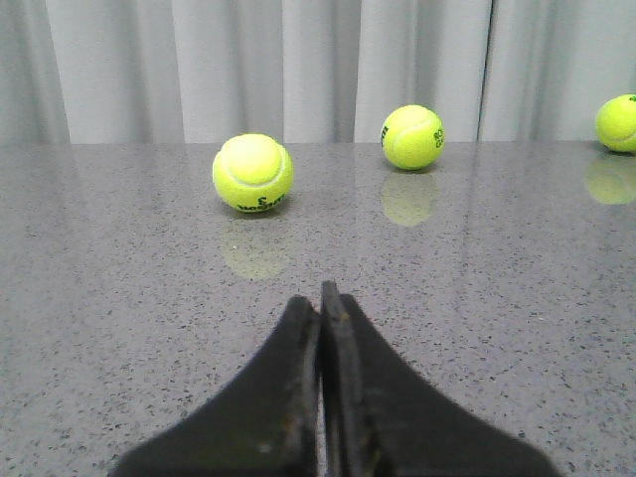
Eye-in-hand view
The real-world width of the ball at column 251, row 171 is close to 7 centimeters.
